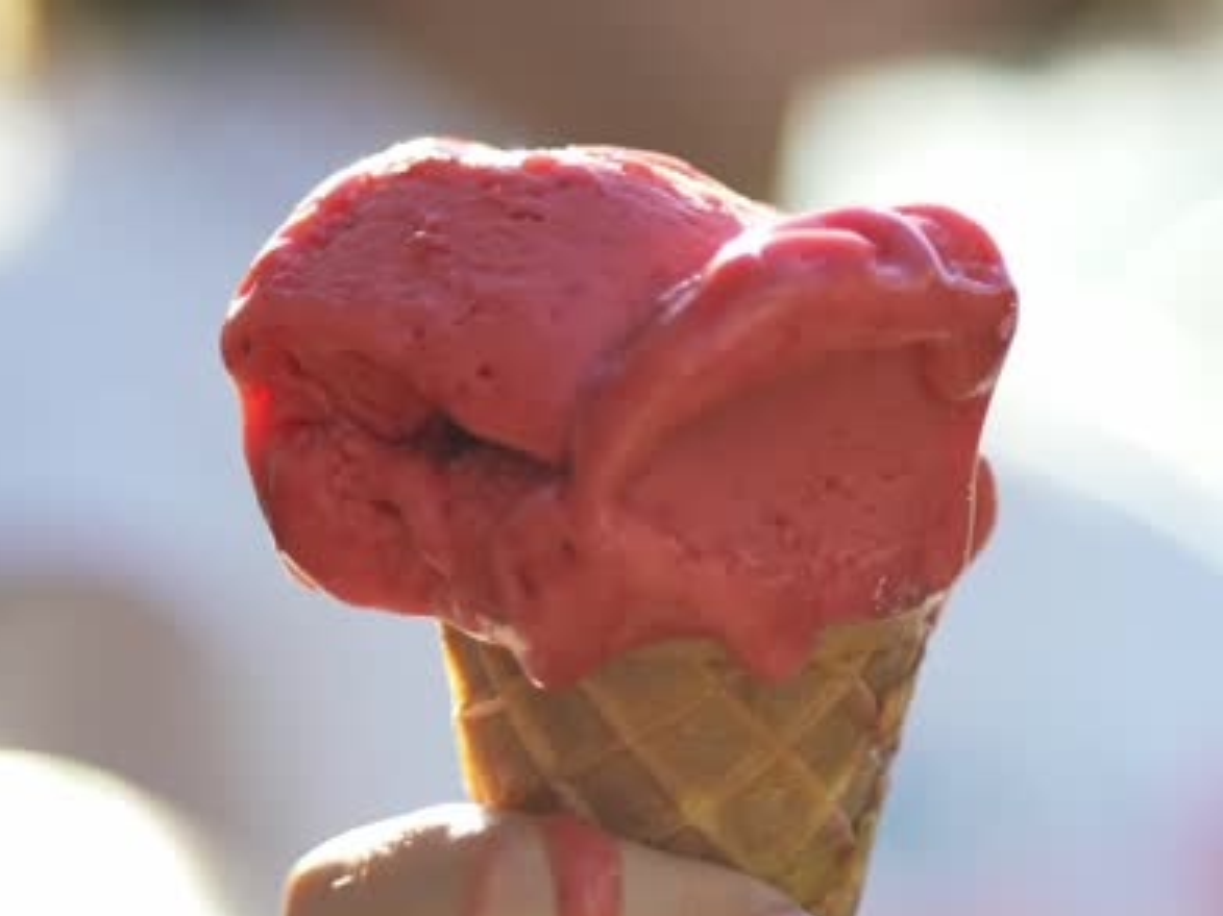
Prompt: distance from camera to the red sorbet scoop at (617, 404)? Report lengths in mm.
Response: 398 mm

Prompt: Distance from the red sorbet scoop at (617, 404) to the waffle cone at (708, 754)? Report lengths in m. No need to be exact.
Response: 0.05 m

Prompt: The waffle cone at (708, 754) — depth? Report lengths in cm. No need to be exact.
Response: 43 cm

